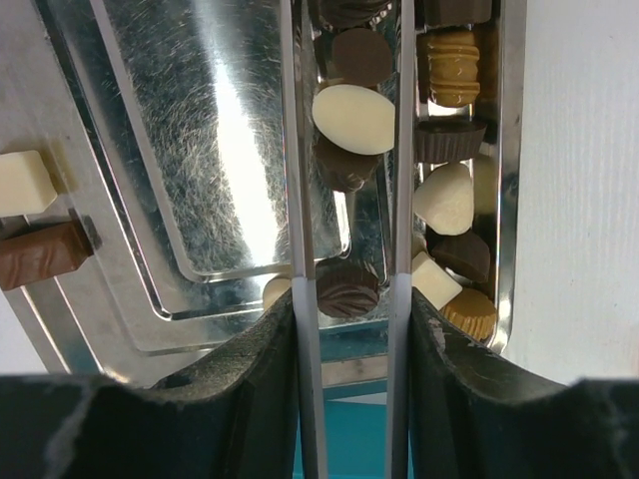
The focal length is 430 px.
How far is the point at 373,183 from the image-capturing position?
0.690 ft

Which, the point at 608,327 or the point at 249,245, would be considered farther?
the point at 608,327

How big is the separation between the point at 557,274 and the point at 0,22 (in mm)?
289

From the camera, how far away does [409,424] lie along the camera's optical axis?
11.4 cm

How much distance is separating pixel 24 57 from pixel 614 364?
1.173 ft

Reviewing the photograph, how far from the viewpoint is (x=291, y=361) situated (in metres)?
0.10

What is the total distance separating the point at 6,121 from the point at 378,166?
168 millimetres

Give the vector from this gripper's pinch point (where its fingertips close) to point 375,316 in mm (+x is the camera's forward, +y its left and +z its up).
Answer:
(95, -20, -25)

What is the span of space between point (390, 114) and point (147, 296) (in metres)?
0.16

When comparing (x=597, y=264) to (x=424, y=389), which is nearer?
(x=424, y=389)

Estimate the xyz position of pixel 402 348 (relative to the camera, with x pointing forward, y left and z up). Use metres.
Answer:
(0.113, -0.022, -0.029)

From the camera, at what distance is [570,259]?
0.751 feet

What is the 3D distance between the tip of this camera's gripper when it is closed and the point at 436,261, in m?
0.08

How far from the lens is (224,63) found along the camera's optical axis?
0.625 ft

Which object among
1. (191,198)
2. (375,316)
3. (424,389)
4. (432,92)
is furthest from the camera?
(375,316)

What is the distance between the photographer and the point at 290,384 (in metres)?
0.10

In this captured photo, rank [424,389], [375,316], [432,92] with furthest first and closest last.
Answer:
[375,316] > [432,92] > [424,389]

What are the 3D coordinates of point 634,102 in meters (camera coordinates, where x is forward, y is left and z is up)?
(0.192, -0.151, 0.066)

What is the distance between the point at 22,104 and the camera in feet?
0.66

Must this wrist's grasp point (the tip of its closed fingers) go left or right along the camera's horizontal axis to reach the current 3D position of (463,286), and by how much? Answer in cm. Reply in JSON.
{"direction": "right", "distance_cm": 6.7}

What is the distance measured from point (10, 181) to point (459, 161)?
0.20 metres

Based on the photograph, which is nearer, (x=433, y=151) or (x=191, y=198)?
(x=433, y=151)

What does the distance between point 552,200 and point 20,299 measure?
0.28m

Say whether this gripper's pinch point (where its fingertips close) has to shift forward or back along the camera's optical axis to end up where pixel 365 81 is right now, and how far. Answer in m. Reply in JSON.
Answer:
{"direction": "forward", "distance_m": 0.029}

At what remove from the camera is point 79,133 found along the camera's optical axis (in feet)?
0.67

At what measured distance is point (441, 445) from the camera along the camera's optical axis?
0.244 feet

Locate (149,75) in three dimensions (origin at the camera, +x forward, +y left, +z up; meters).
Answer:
(0.194, 0.073, 0.071)
